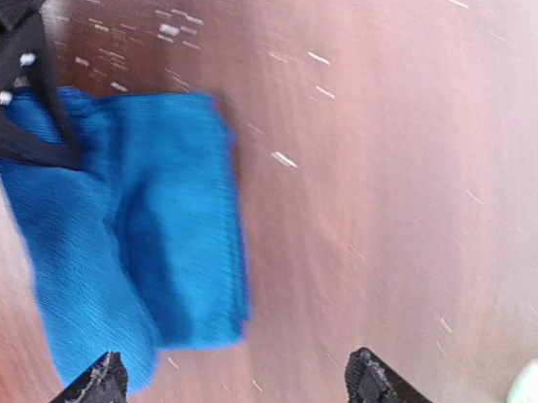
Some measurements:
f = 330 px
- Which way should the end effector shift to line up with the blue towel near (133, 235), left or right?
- Left.
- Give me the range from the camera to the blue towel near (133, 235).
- 16.8 cm.
